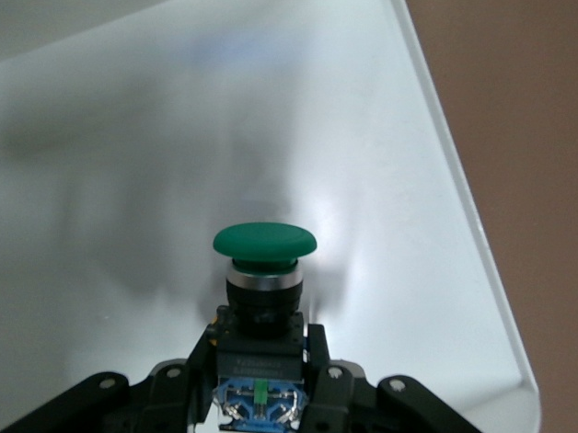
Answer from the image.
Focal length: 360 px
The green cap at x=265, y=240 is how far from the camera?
136 mm
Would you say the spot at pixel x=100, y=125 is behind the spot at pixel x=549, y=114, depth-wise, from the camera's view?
no
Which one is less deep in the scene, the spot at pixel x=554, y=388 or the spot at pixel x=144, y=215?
the spot at pixel x=144, y=215
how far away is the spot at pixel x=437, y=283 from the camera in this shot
213 mm
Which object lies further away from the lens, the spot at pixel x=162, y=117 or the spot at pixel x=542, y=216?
the spot at pixel x=542, y=216
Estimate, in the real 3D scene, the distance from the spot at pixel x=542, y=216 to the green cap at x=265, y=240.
191 mm
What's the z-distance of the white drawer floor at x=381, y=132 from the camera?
204 mm
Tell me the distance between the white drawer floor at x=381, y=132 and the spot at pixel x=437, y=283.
96 mm
